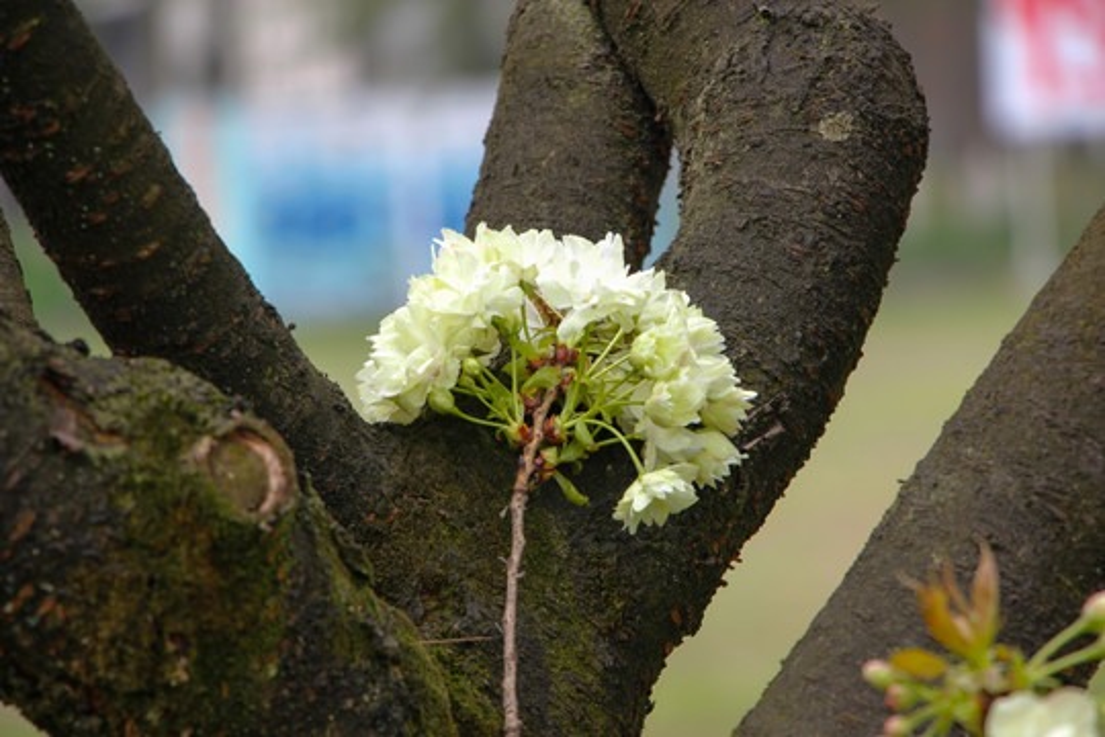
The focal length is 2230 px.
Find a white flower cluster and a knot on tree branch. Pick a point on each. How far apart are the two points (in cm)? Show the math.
White flower cluster: at (600, 328), depth ≈ 92.2 cm
Knot on tree branch: at (248, 467), depth ≈ 77.5 cm
Offset across the image ≈ 13.6 cm
Depth offset = 92.2 - 77.5 = 14.7 cm
Total distance = sqrt(offset across the image^2 + depth offset^2) = sqrt(13.6^2 + 14.7^2) = 20.0 cm
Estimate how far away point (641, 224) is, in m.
1.165
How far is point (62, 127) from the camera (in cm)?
82.3
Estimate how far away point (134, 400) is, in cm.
76.4
